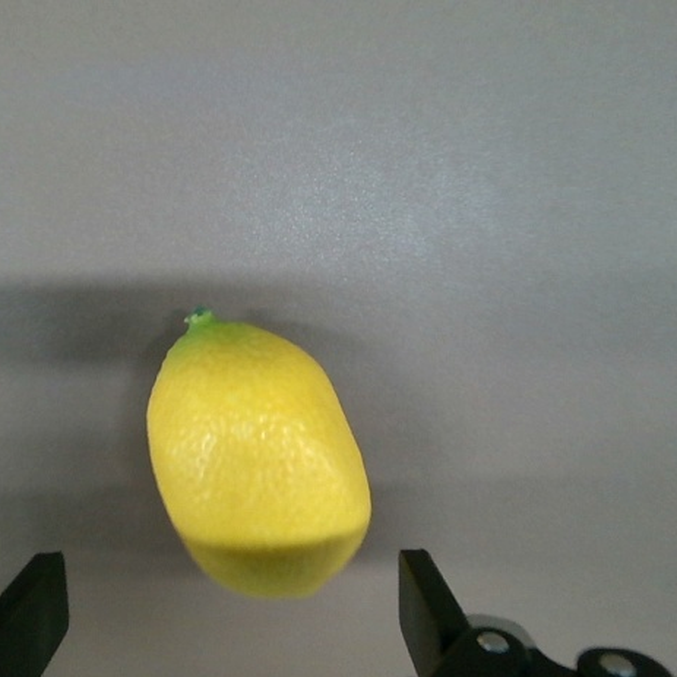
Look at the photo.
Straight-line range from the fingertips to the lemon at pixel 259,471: 0.032 m.
